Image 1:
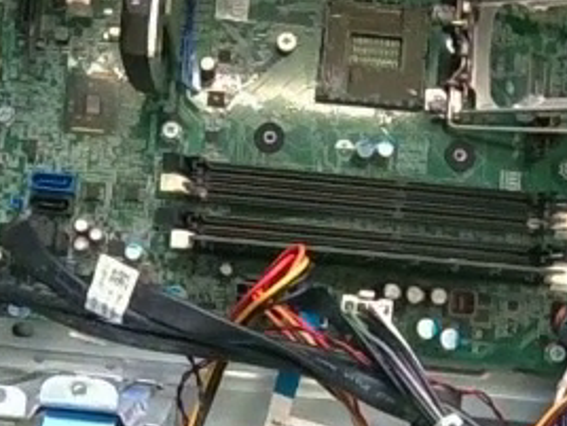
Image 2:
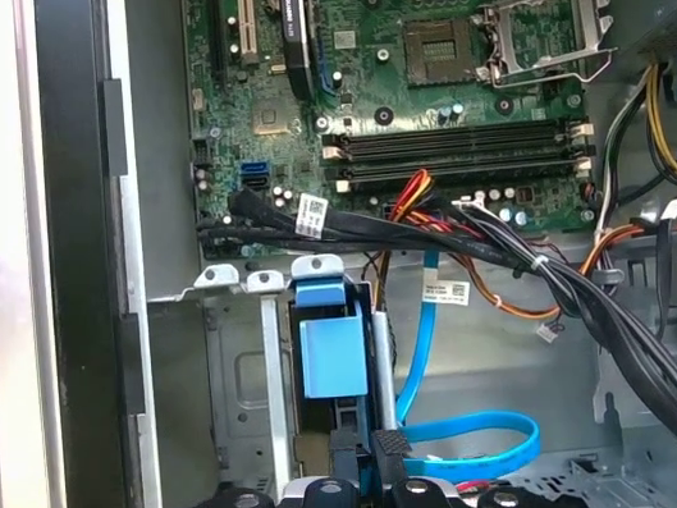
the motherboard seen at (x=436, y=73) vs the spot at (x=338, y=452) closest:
The spot at (x=338, y=452)
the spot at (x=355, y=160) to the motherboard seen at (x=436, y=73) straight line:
7.6 centimeters
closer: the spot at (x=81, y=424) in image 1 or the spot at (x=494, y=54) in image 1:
The spot at (x=81, y=424) in image 1
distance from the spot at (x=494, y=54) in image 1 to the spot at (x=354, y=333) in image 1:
13.6 centimeters
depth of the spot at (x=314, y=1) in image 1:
34.6 centimeters
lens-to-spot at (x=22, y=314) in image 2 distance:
33.0 centimeters
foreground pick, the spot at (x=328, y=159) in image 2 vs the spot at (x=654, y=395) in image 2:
The spot at (x=654, y=395) in image 2
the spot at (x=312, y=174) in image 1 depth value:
32.8 centimeters
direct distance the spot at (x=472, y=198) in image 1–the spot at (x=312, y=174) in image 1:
6.2 centimeters
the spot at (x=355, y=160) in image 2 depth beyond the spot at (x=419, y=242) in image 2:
6.0 centimeters
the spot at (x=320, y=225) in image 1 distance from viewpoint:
32.5 centimeters
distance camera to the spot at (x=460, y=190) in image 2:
31.1 centimeters
